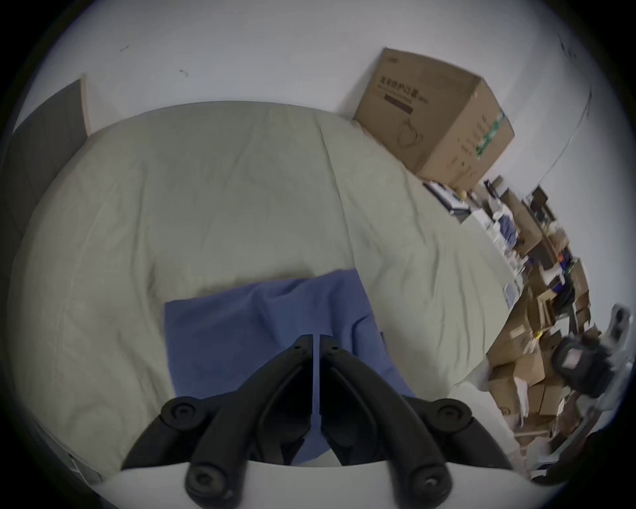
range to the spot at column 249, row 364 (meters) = 0.167
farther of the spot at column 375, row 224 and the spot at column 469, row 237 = spot at column 469, row 237
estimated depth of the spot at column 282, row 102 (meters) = 0.735
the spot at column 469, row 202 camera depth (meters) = 0.747
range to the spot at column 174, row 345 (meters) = 0.150
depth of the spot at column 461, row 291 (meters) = 0.340
